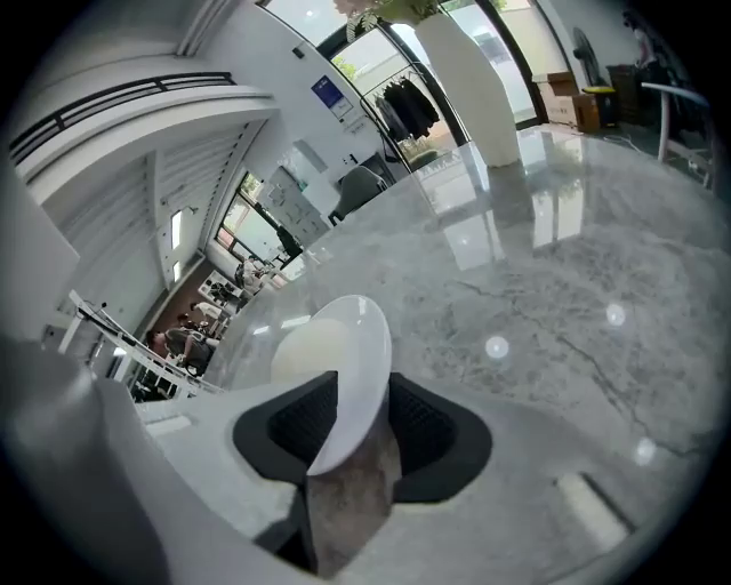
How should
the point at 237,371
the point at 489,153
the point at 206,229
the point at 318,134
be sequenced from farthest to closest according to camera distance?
the point at 206,229 → the point at 318,134 → the point at 237,371 → the point at 489,153

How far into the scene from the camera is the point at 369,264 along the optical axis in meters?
0.222

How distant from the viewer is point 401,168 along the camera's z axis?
2.367 m

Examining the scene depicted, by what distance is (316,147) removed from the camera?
7.581 feet

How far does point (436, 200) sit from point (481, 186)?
0.063 metres

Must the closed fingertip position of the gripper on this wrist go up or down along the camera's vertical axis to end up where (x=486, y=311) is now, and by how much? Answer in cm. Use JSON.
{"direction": "up", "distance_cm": 4.0}

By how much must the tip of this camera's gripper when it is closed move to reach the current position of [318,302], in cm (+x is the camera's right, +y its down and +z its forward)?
(-5.7, -3.6, 14.0)

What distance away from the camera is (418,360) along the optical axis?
10.6cm

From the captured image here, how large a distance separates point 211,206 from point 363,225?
17.471 feet

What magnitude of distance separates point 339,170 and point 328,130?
67.5 cm

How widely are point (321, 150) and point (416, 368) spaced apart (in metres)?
3.310

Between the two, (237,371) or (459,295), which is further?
(237,371)

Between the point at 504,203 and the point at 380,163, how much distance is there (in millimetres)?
2870

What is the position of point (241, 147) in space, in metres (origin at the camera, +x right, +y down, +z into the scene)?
(-2.278, -2.702, 2.303)

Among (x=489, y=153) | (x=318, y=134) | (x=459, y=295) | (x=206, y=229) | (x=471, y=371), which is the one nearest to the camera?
(x=471, y=371)

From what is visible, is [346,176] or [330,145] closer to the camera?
[346,176]

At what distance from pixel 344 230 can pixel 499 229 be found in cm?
32.9

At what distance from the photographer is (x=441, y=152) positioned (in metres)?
2.257

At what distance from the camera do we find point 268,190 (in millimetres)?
2613

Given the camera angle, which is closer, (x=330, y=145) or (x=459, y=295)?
(x=459, y=295)

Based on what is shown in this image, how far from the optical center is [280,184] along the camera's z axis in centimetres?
251.9

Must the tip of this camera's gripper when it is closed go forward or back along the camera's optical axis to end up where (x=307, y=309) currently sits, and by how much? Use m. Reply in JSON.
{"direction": "forward", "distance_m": 0.147}

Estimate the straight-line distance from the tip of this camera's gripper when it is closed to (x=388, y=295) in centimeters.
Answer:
8.2

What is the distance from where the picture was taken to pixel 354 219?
0.402m

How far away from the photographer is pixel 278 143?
2.292 metres

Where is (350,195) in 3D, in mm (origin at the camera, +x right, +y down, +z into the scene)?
(-99, -801, 1354)

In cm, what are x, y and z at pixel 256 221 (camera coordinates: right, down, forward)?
(-274.9, -180.9, 391.9)
